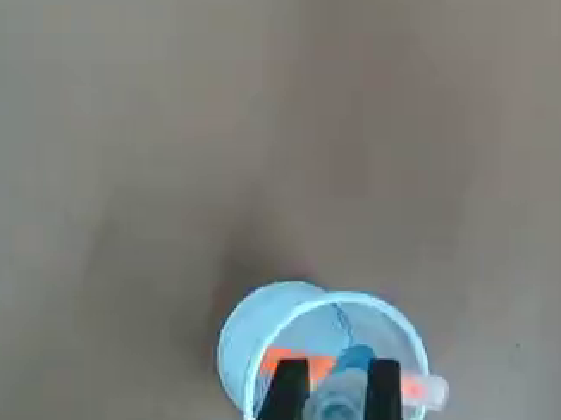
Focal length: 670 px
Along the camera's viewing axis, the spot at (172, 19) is 387 millimeters out.
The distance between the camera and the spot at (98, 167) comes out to 377 millimeters.
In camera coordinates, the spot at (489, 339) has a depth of 436 millimeters.
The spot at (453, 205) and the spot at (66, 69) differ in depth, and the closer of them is the spot at (66, 69).
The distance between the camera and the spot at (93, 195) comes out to 376 millimeters.
